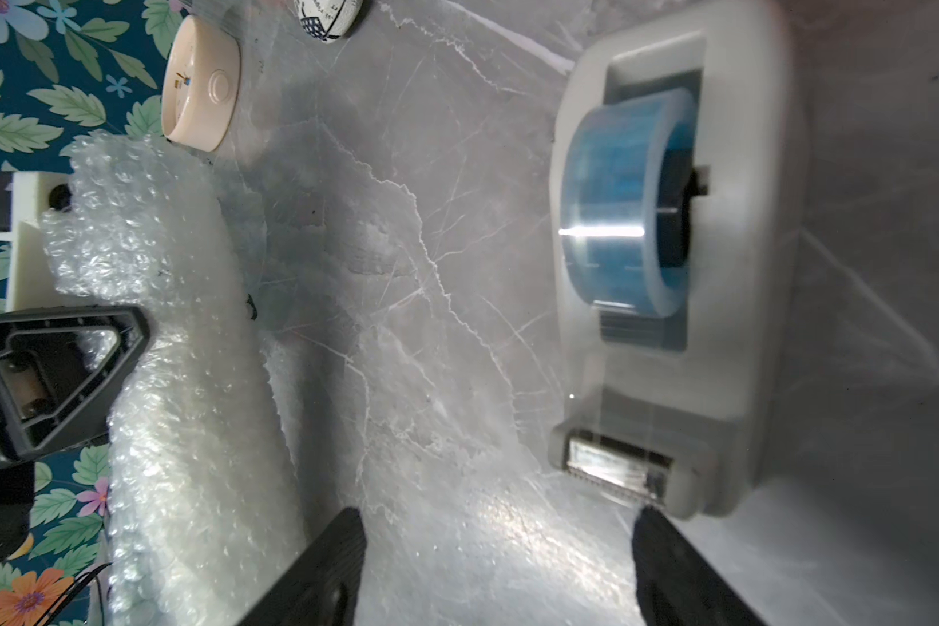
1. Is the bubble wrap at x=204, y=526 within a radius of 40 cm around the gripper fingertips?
Yes.
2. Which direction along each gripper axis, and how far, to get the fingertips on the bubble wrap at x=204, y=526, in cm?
The gripper should go 13.1 cm to the left, 7.5 cm down and 5.3 cm forward.
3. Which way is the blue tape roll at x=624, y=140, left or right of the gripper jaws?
Right, I think.
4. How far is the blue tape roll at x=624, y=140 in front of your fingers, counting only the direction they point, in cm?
Something like 2.2 cm.
